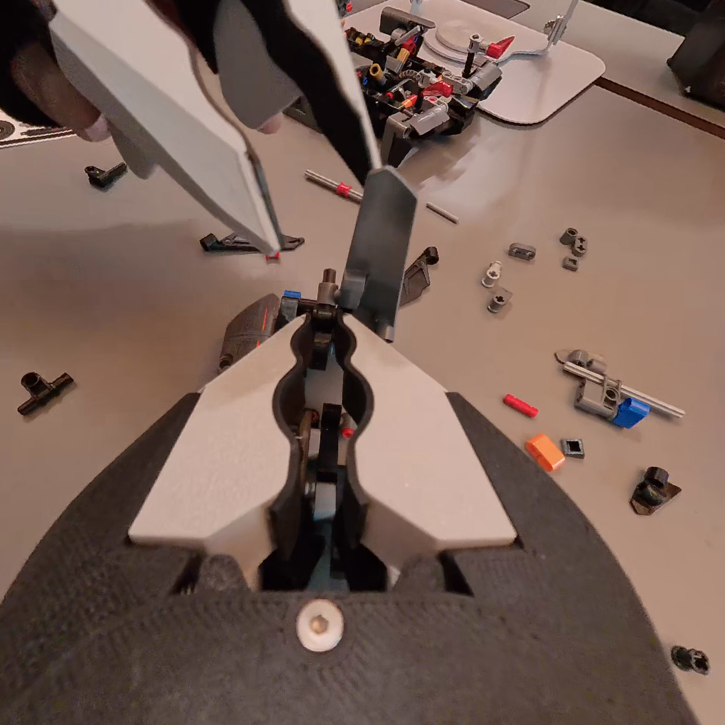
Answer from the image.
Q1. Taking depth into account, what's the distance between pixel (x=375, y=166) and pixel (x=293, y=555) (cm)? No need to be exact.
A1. Straight line: 14 cm.

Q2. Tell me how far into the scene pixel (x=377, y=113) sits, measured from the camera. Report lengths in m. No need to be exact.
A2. I'd estimate 0.28 m.

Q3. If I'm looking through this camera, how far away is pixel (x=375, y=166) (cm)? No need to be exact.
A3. 12 cm.

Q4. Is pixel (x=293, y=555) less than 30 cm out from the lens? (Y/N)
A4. Y

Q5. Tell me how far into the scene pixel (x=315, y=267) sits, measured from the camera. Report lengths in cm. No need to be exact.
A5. It's 23 cm away.

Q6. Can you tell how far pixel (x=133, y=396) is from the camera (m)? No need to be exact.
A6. Roughly 0.17 m.

